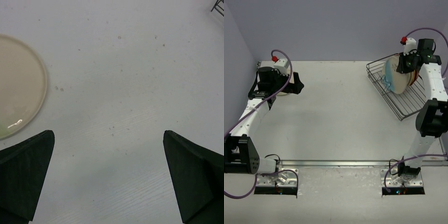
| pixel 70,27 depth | 0.401m |
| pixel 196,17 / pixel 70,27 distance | 0.322m |
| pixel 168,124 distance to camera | 0.383m |
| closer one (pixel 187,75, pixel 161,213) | pixel 161,213 |
